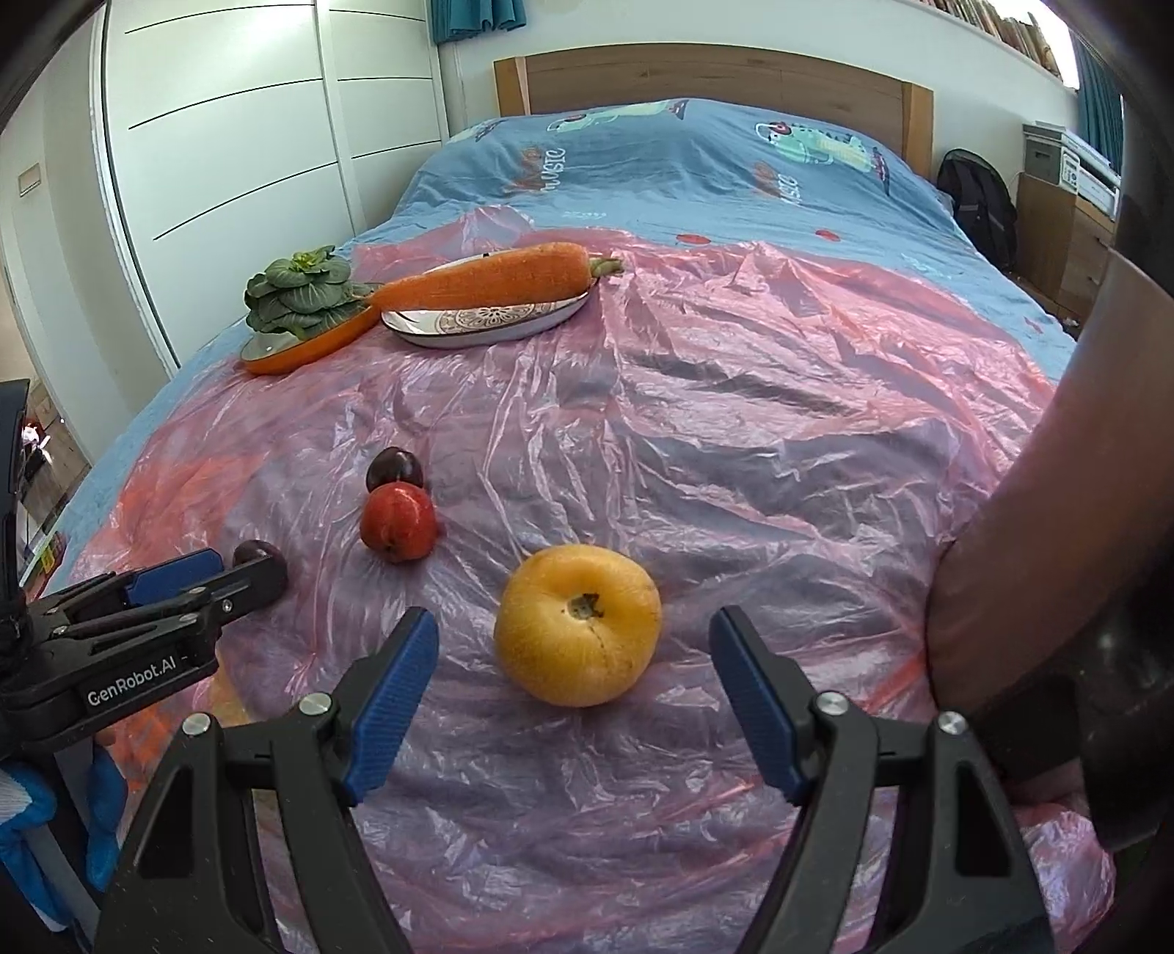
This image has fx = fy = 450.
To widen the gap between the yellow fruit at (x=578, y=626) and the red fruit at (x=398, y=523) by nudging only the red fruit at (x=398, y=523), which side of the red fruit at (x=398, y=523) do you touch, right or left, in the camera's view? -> Right
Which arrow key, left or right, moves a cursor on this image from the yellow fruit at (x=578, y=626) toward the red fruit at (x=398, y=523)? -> Left
